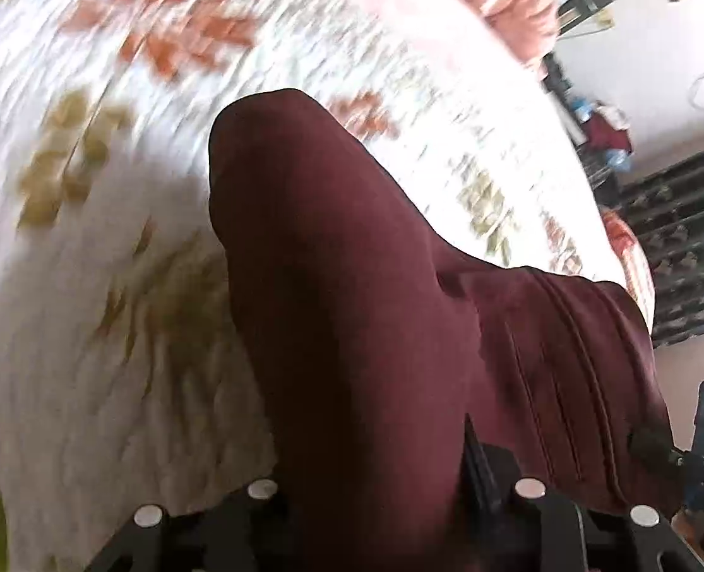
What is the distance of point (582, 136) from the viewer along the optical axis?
1773 millimetres

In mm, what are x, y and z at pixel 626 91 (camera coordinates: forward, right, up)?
(1722, 1621, 1267)

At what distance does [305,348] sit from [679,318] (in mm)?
2768

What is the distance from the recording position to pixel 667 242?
2.02m

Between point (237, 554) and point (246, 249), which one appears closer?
point (237, 554)

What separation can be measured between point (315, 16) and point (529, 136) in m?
0.53

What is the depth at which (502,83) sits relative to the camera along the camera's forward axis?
2.468ft

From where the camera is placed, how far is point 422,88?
0.41 m

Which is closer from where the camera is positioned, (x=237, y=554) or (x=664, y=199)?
(x=237, y=554)

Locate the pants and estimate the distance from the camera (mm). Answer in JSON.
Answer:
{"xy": [369, 350], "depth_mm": 86}

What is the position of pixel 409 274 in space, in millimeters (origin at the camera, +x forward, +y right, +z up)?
(102, 15, 3)

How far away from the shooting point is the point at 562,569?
44 mm

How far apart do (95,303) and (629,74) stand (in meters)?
2.61

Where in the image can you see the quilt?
[47, 300]

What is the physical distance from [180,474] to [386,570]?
106 mm

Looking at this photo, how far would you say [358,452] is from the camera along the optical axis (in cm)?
7.4

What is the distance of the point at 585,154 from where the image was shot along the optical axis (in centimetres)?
192.3

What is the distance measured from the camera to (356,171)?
0.12 meters

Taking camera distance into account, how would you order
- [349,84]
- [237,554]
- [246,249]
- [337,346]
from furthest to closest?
[349,84]
[246,249]
[337,346]
[237,554]
